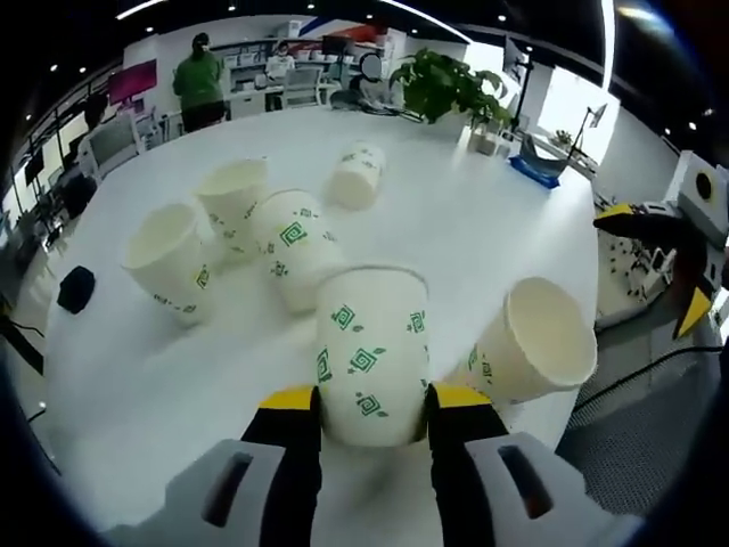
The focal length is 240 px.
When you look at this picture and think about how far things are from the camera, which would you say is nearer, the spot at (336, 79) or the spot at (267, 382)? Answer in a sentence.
That's the spot at (267, 382).

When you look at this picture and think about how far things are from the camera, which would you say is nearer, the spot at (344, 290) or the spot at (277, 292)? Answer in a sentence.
That's the spot at (344, 290).

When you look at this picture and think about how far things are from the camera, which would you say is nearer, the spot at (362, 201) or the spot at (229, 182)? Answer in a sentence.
That's the spot at (229, 182).

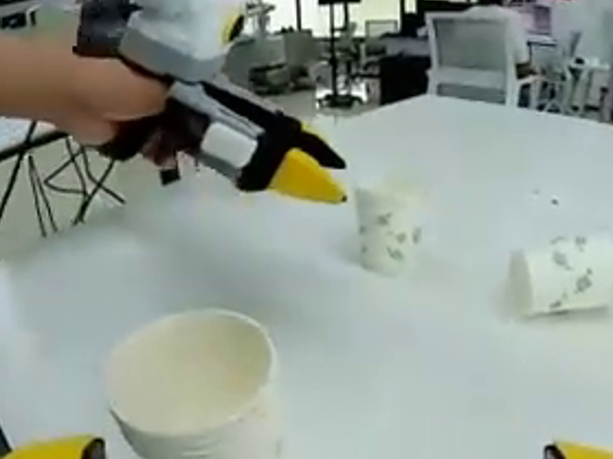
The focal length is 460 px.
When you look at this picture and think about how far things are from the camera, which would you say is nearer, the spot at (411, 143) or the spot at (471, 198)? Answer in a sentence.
That's the spot at (471, 198).

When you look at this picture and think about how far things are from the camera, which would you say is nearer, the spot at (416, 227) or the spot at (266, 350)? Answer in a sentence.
That's the spot at (266, 350).

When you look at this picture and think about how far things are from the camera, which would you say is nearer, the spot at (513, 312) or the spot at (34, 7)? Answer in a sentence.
That's the spot at (513, 312).

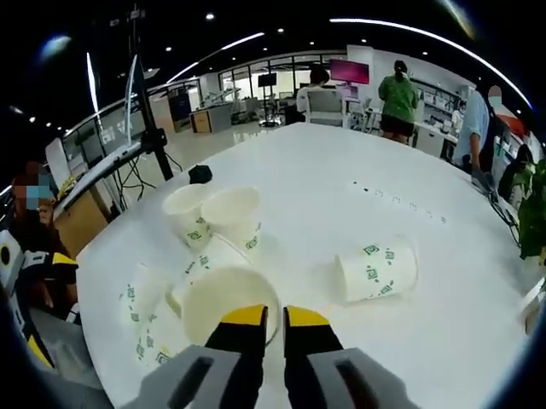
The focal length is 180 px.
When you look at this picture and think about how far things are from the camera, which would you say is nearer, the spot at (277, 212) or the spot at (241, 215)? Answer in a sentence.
That's the spot at (241, 215).

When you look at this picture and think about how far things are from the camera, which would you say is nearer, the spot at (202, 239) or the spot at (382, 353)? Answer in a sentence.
That's the spot at (382, 353).

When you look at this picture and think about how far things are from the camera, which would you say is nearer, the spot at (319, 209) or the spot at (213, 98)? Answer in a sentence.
That's the spot at (319, 209).

